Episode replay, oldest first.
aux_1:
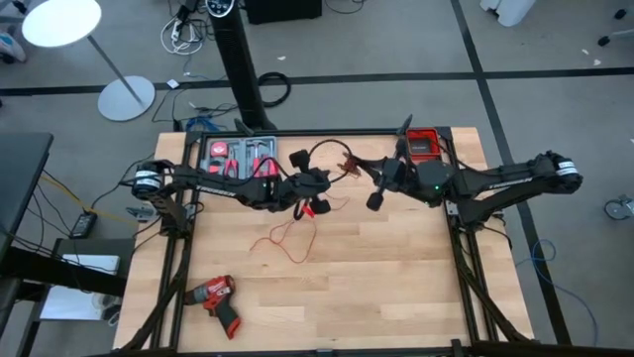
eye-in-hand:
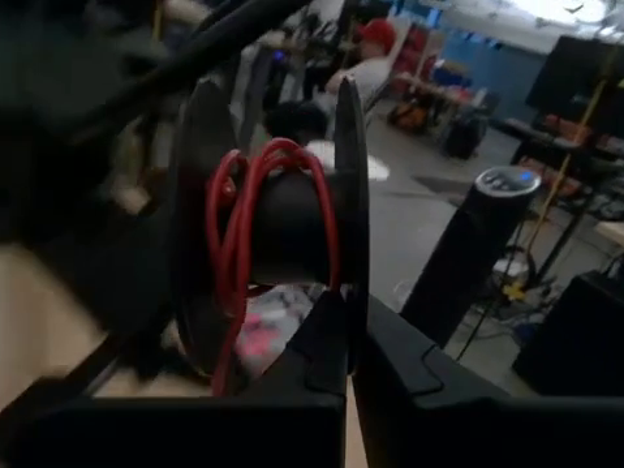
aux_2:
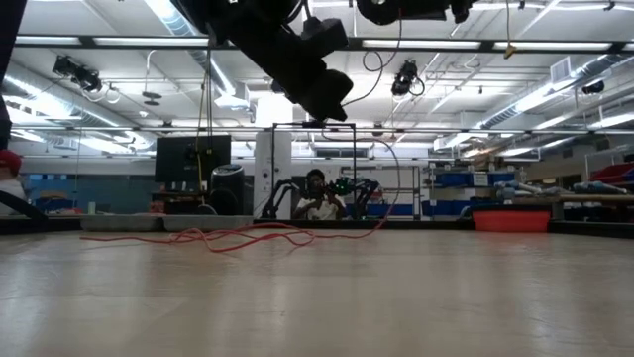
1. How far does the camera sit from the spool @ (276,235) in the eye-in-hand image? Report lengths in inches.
4.3
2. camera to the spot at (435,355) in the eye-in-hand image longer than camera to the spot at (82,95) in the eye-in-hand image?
no
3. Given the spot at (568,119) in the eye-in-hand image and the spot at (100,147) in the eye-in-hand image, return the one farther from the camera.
spot at (568,119) in the eye-in-hand image
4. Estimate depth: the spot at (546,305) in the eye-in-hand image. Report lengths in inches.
93.1
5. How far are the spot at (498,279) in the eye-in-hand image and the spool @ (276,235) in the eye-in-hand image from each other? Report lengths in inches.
98.7
